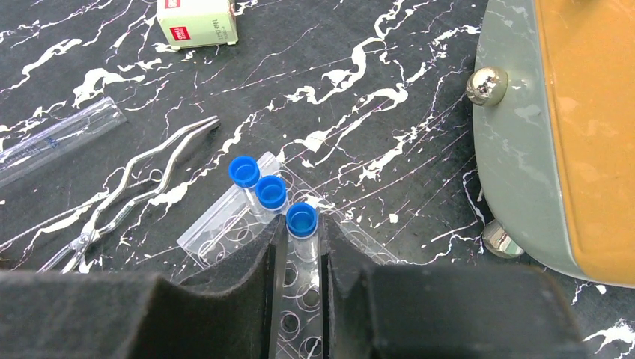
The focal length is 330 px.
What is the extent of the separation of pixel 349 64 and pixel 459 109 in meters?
0.10

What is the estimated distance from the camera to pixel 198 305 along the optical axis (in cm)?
4.6

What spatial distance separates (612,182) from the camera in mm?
105

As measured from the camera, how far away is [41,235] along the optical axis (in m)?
0.22

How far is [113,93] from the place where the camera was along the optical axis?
25.8cm

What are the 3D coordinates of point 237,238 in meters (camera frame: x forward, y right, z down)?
(0.199, -0.049, 0.034)

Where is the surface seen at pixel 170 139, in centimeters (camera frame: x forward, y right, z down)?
(22.3, -10.2, -3.0)

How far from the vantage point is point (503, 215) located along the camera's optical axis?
168mm

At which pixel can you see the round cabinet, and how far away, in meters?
(554, 149), 0.133 meters

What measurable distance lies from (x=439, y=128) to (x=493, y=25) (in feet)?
0.24

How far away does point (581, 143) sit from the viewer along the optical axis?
0.12 metres

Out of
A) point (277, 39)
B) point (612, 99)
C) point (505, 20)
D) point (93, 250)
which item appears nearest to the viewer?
point (612, 99)

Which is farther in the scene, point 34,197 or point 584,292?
point 34,197

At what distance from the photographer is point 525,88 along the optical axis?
0.528ft

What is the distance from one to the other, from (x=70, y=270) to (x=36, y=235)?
38 millimetres

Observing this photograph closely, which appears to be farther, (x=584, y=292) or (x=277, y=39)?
(x=277, y=39)

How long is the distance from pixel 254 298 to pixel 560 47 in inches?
6.21

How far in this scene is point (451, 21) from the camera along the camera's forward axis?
0.935 feet
